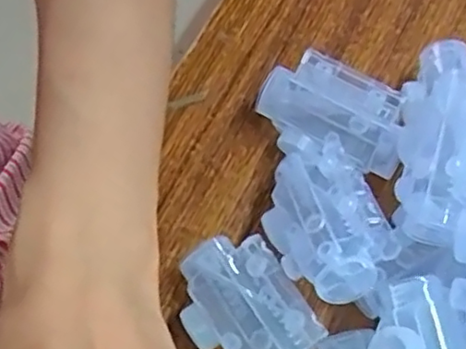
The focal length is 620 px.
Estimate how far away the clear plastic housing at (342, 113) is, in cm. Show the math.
Edges: (258, 94), (398, 163)
True span ≈ 7.2 cm
Span in the image = √((398 - 258)² + (163 - 94)²) = 156 px
Distance = focal length × true span / span in the image = 620 × 7.2 / 156 = 28.6 cm
